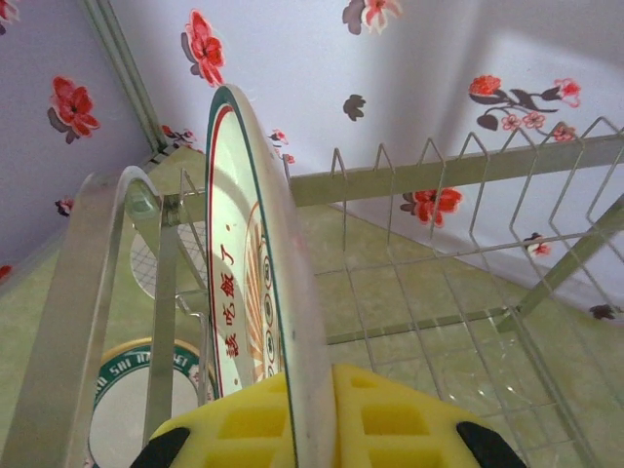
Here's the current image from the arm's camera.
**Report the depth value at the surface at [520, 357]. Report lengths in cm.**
49.6 centimetres

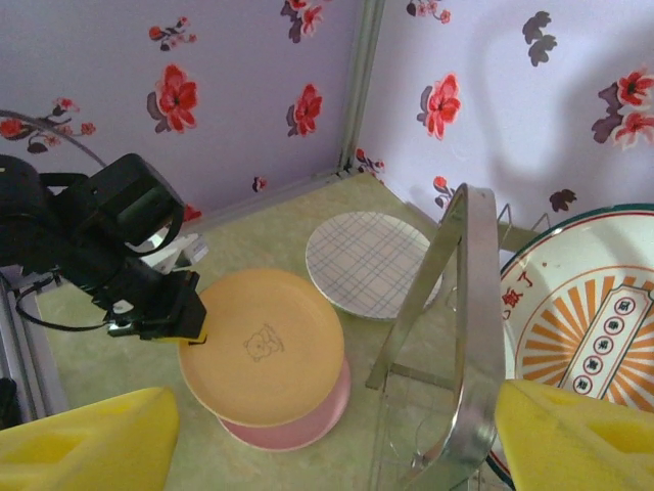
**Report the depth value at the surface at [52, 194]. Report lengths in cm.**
32.2 centimetres

